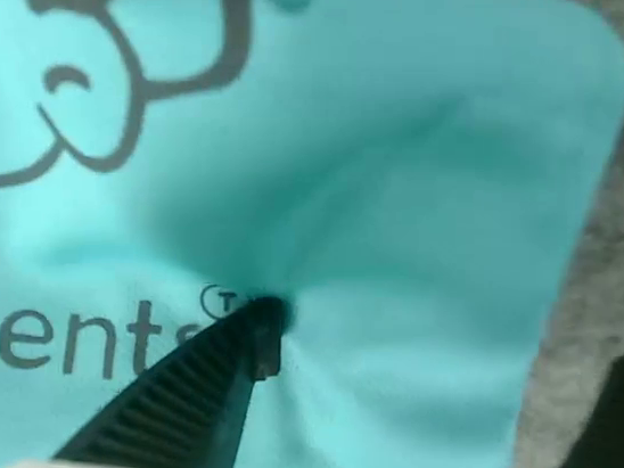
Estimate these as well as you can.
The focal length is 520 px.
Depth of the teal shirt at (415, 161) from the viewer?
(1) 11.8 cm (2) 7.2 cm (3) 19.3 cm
1
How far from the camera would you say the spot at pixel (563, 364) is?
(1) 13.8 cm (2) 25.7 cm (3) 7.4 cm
1
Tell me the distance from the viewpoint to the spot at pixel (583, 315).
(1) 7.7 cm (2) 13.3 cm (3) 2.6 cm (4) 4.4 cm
2
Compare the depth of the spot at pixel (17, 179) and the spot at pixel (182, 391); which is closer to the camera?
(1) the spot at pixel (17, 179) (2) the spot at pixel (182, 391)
2
